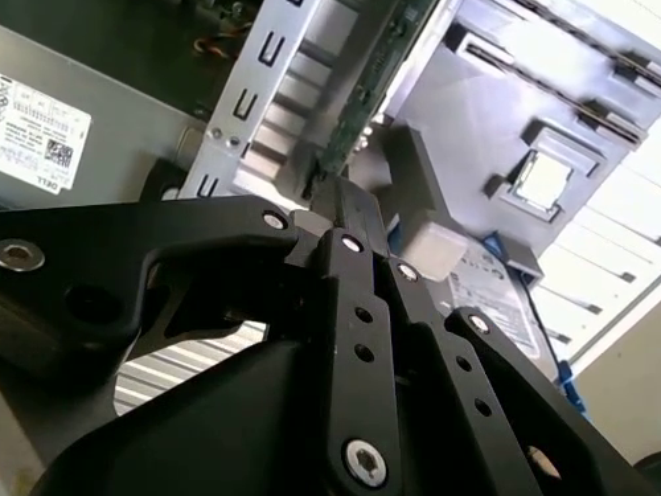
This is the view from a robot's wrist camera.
Estimate depth: the surface at (89, 281). [cm] Answer: That's 7.3 cm.
What's the camera's distance to the surface at (549, 66) (cm)? Answer: It's about 33.5 cm away.
Depth of the surface at (537, 169) from the viewer (cm)? Answer: I'd say 37.0 cm.
Depth estimate for the surface at (413, 450), please. [cm] Answer: The surface at (413, 450) sits about 8.0 cm away.
What is the depth value of the surface at (272, 230) (cm)? Answer: Close to 11.0 cm.
